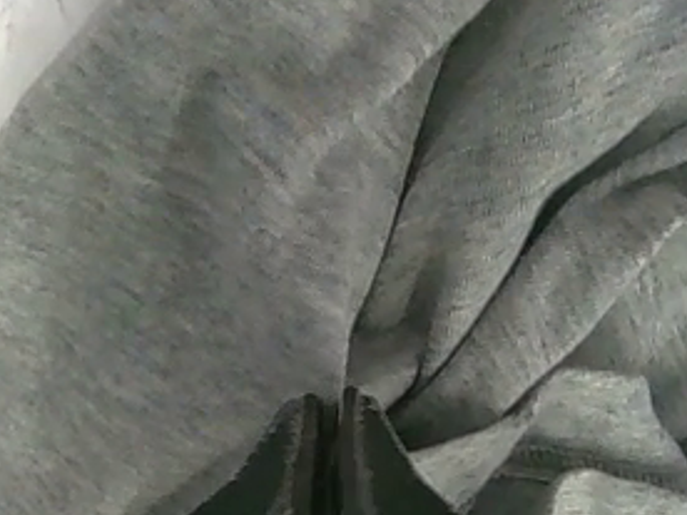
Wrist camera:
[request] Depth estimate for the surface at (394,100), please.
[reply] 16.0 cm
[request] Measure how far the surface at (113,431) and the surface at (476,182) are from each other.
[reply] 7.7 cm
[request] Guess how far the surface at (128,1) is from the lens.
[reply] 14.4 cm
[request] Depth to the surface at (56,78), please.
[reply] 15.0 cm
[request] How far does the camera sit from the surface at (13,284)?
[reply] 16.3 cm
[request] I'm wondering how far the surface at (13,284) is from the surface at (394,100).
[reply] 7.0 cm
